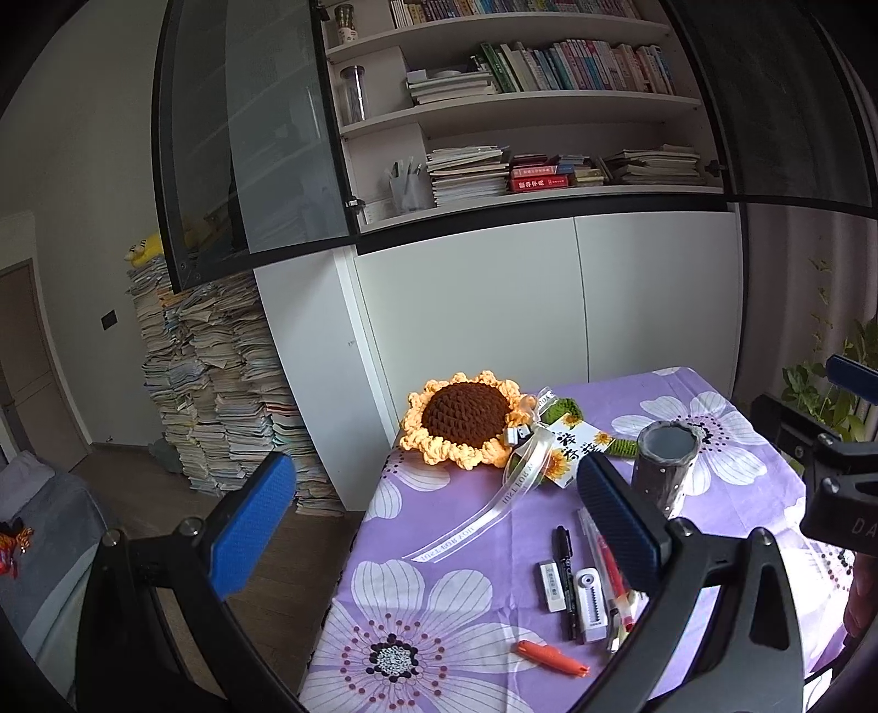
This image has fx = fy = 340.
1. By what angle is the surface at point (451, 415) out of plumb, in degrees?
54°.
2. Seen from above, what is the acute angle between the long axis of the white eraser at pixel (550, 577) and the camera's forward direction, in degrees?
7°.
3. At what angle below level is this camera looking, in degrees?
20°.
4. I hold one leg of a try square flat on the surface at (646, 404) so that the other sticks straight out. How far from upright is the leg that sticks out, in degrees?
0°.
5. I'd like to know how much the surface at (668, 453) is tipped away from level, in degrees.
9°.
